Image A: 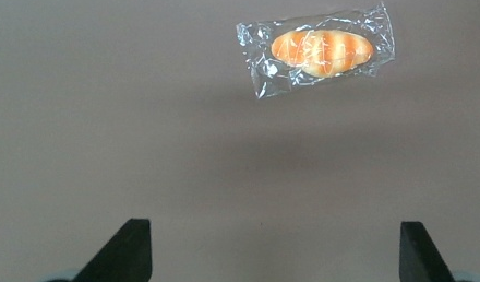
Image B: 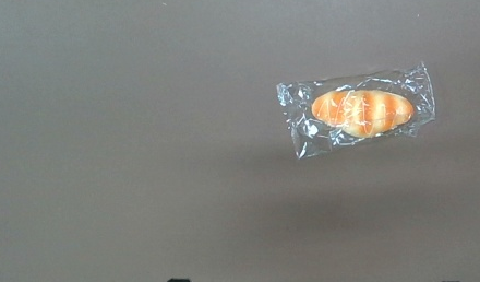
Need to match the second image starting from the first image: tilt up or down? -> Up.
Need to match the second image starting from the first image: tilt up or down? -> Up.
